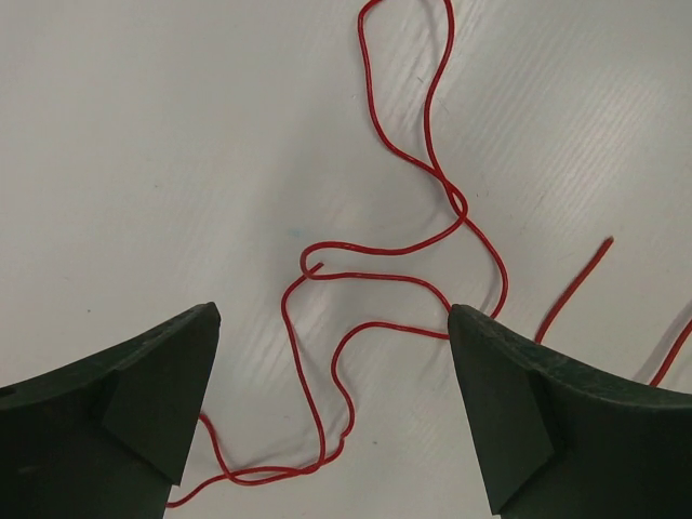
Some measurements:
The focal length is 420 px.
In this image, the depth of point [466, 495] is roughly 24 cm.
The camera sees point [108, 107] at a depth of 22 cm.
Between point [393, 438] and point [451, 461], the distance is 4 cm.
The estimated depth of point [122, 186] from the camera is 23 cm.
